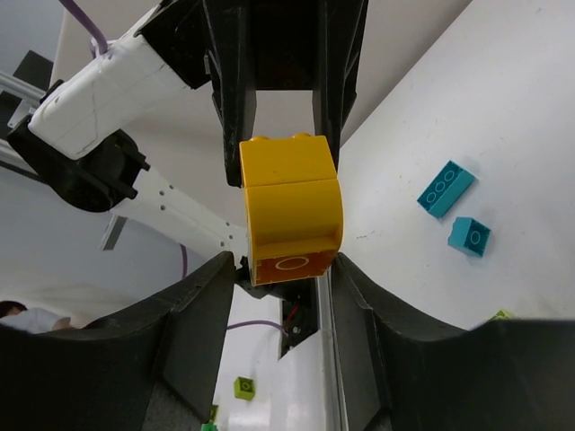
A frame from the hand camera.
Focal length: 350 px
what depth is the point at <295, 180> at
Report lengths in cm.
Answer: Approx. 11.7 centimeters
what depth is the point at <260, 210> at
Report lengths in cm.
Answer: Approx. 11.4 centimeters
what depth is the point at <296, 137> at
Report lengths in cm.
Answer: Approx. 12.8 centimeters
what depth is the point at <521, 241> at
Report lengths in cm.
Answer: Approx. 32.6 centimeters
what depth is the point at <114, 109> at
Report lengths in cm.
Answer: Approx. 31.9 centimeters
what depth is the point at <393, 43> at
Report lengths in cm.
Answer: Approx. 62.1 centimeters
